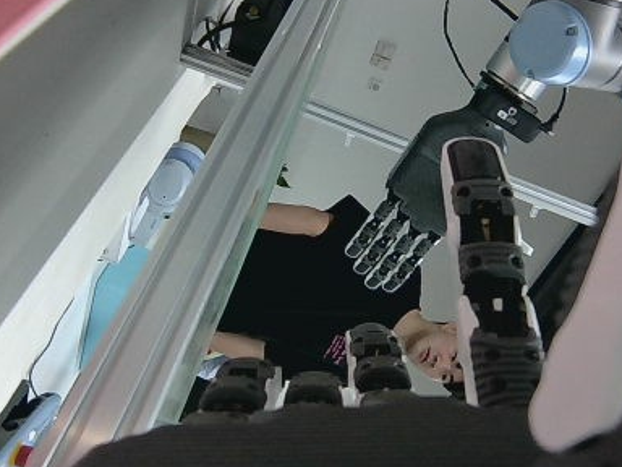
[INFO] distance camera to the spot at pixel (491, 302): 196 mm
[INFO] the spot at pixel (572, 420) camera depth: 71 mm
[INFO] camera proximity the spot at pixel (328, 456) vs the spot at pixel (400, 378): the spot at pixel (328, 456)
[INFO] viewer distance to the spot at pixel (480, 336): 191 mm
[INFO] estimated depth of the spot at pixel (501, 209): 195 mm
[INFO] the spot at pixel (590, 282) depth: 77 mm
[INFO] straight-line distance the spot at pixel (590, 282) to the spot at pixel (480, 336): 117 mm
